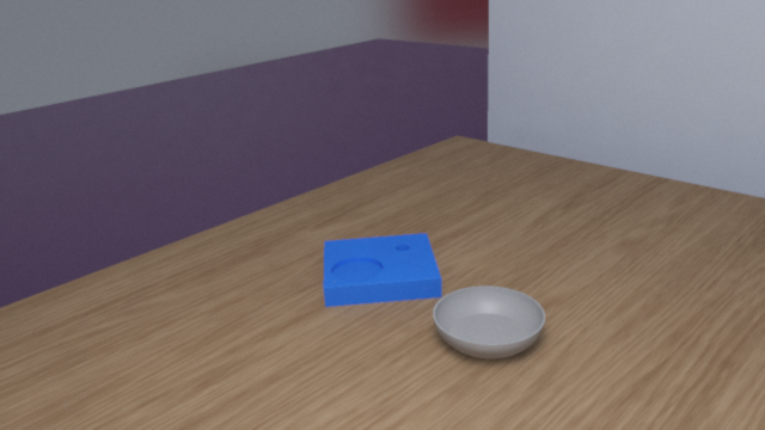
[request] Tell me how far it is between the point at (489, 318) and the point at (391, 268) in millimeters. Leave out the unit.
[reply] 106
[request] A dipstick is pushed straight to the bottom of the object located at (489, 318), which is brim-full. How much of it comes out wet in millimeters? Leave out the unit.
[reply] 19
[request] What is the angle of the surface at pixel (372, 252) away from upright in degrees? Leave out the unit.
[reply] 88
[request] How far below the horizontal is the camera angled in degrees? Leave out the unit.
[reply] 23
